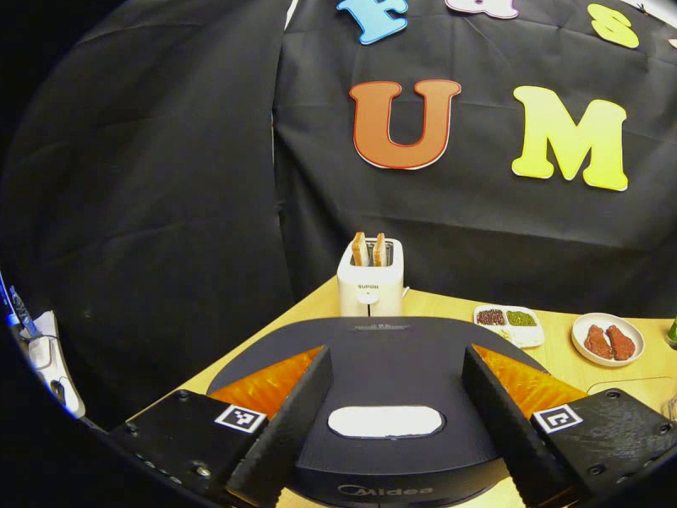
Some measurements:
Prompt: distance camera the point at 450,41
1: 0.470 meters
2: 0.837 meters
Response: 1

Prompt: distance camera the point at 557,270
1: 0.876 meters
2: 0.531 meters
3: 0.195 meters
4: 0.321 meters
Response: 2

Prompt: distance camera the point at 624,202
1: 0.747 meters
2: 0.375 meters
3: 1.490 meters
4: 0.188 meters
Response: 2

